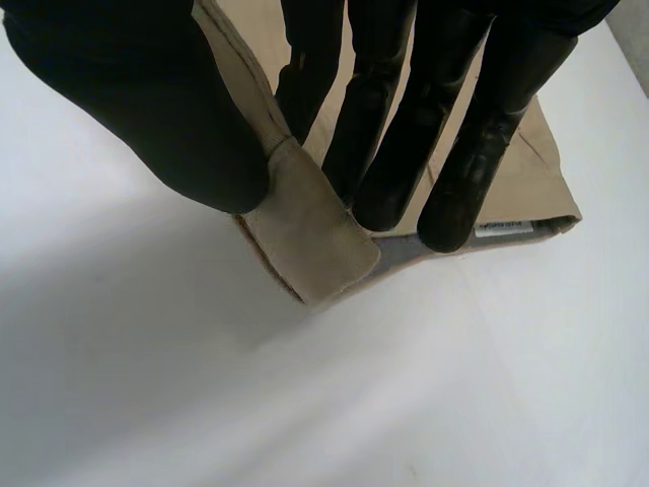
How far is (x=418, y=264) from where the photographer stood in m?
0.272

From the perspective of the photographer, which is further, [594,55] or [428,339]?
[594,55]

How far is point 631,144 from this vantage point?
0.542 m

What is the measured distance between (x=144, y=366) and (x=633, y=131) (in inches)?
26.47

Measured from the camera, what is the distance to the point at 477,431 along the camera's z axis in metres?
0.256

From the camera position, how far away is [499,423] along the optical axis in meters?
0.266

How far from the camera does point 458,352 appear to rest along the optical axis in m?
0.266

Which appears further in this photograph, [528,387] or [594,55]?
[594,55]

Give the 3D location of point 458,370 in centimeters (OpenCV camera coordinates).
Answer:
(9.1, 8.6, 26.2)

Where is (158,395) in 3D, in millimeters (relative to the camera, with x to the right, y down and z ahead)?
(-72, 69, 177)

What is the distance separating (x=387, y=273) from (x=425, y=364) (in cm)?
6.2

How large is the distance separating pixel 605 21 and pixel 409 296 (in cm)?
64.8

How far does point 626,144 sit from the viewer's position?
1.755ft

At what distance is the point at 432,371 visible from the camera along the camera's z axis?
0.251 meters

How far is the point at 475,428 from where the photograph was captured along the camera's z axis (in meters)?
0.256

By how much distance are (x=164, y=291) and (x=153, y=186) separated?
0.176 ft
